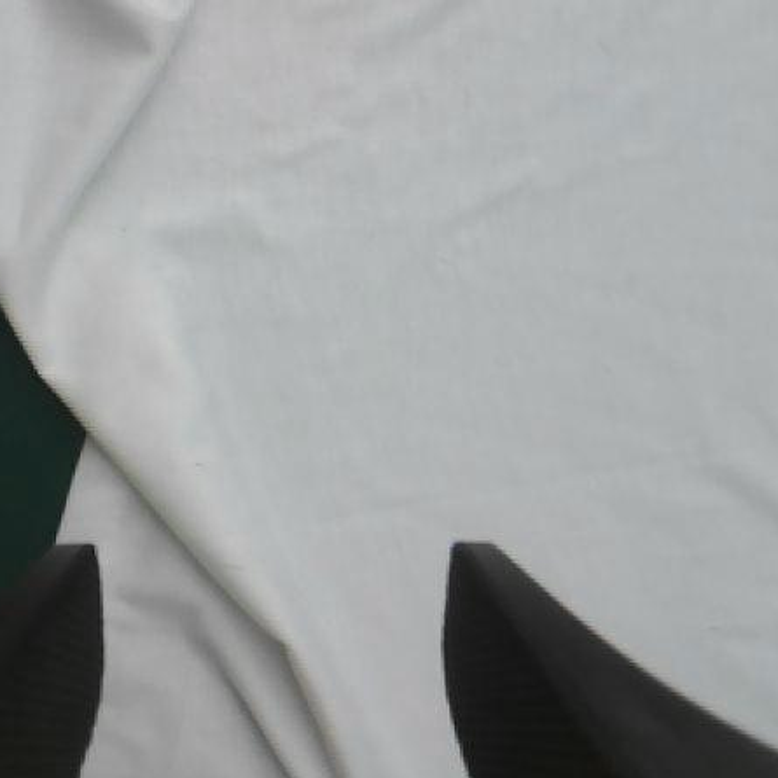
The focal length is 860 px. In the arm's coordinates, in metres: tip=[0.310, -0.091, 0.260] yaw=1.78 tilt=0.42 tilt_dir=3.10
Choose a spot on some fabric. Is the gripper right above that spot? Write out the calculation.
Fabric: pixel (378, 280)
Where the gripper would land: (219, 490)
Gap right in the picture ≈ 0.059 m
Gap up in the picture ≈ 0.073 m
Picture right, in the arm's axes = (cos(yaw), sin(yaw)) = (cos(1.78), sin(1.78)) = (-0.208, 0.978)
Picture up, in the arm's axes = (-sin(yaw), cos(yaw)) = (-0.978, -0.208)
Move = gap right × picture right + gap up × picture up = 0.059 × (-0.208, 0.978) + 0.073 × (-0.978, -0.208) = (-0.084, 0.043) m
Target = tip + move = (0.310, -0.091) + (-0.084, 0.043) = (0.226, -0.048) m
Length of the move = √((-0.084)² + 0.043²) = 0.094 m
Lined up (within 0.02 m)? 0.094 ≥ 0.02, so no
